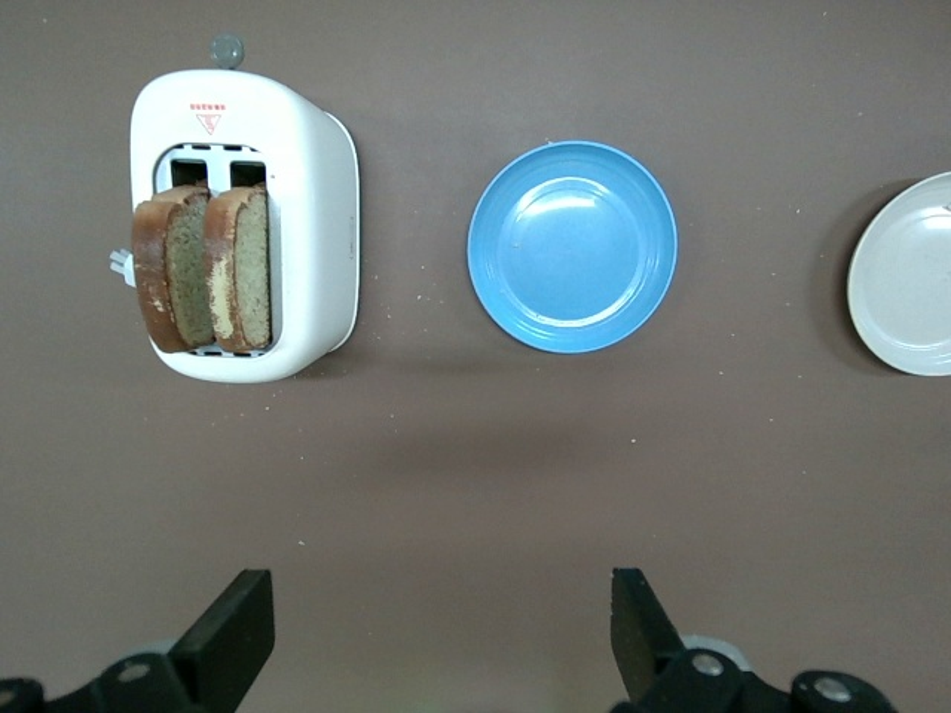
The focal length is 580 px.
Give your best guess for how wide the blue plate at pixel column 572, row 230 is. I need it in m. 0.196 metres wide.
Nearer to camera: the bread at pixel column 170, row 222, or the blue plate at pixel column 572, row 230? Pretty sure it's the bread.
